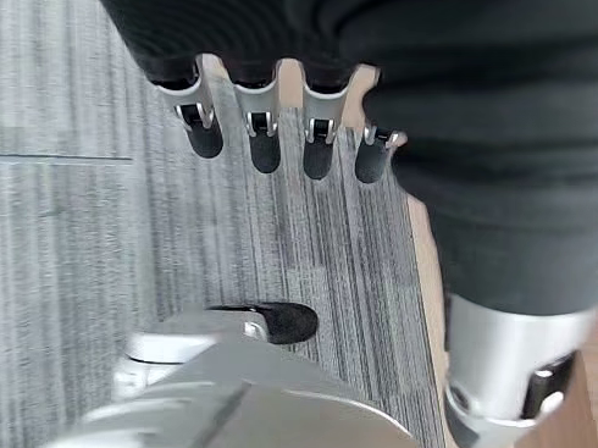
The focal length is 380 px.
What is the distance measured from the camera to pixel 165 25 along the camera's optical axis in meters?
0.08

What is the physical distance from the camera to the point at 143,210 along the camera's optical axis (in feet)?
1.92

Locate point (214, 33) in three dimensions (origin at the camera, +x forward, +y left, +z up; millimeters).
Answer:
(76, 16, 35)

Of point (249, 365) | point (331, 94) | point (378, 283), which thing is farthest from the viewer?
point (378, 283)

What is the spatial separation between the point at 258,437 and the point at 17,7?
0.72 m

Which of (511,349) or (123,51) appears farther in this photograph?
(123,51)

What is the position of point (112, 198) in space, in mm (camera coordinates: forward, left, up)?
(572, 276, 37)

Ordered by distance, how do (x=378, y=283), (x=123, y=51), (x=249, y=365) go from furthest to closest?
(x=378, y=283), (x=123, y=51), (x=249, y=365)

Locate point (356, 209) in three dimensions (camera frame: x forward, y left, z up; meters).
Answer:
(0.737, -0.110, 0.026)

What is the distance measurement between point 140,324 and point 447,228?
56.2 centimetres

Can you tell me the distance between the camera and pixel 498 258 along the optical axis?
61 millimetres

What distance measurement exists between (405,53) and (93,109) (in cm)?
64.3

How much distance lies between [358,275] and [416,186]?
0.65 m

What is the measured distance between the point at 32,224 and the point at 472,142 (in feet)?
2.01

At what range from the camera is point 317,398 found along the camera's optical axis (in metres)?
0.14

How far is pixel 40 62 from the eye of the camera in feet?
1.90

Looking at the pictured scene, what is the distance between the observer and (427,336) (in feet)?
2.41

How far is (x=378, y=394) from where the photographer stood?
2.182 feet

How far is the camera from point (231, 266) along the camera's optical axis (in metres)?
0.62

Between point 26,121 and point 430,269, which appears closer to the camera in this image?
point 26,121

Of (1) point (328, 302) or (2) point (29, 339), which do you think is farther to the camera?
(1) point (328, 302)

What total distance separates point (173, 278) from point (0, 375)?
247 mm

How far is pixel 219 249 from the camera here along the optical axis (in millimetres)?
615
